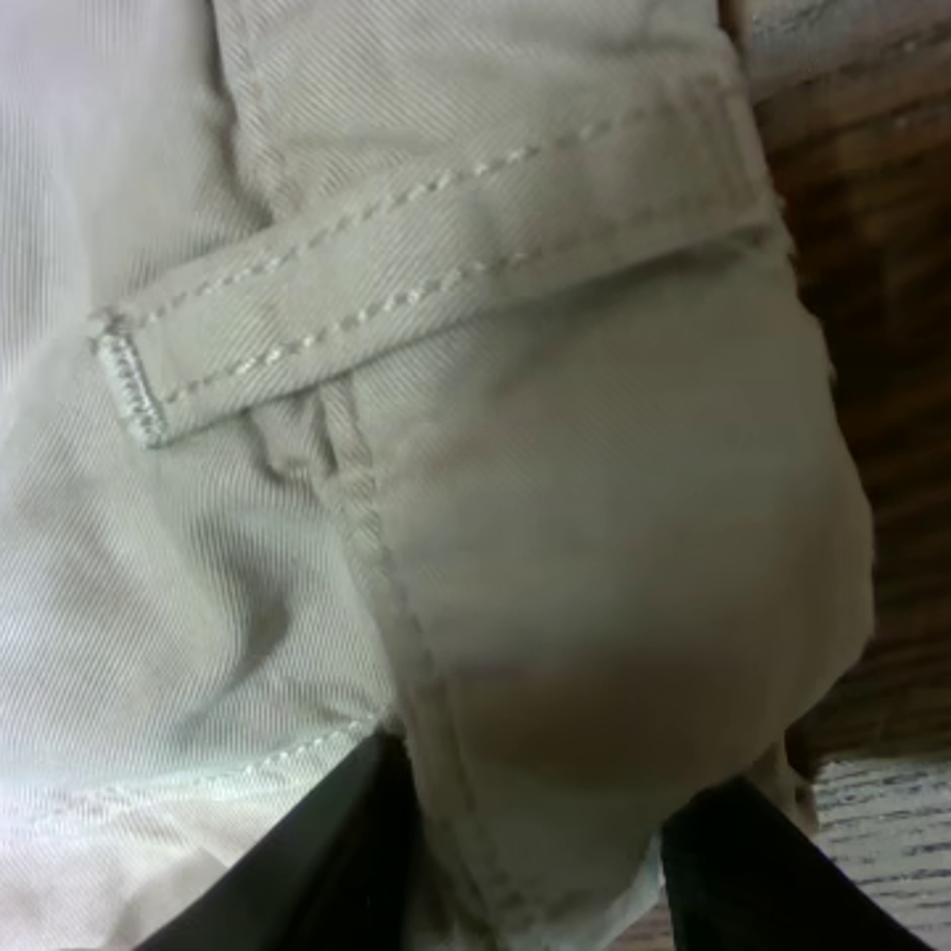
To line the gripper up with the cloth at [268, 421], it should move 1.1in to the left and 1.5in up.
